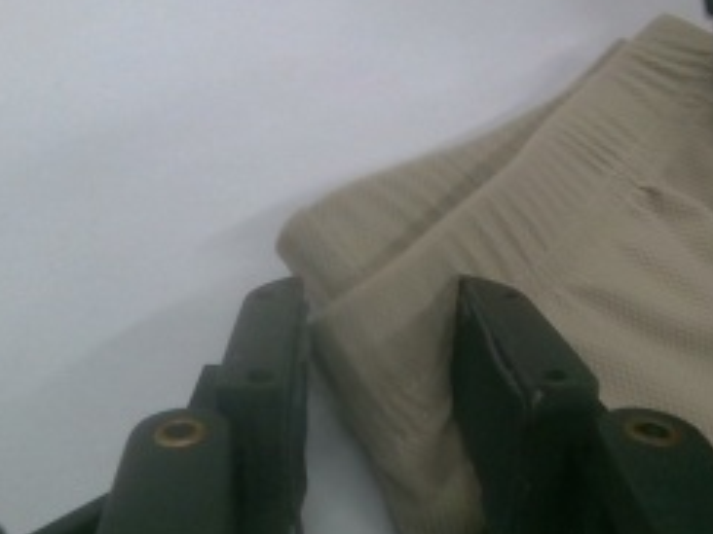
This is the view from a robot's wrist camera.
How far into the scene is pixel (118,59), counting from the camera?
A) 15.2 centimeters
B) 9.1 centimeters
A

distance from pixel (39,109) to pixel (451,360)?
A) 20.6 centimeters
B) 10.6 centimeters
B

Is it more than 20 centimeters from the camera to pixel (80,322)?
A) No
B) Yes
A

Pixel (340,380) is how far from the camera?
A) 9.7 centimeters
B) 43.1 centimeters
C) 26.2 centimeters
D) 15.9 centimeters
A

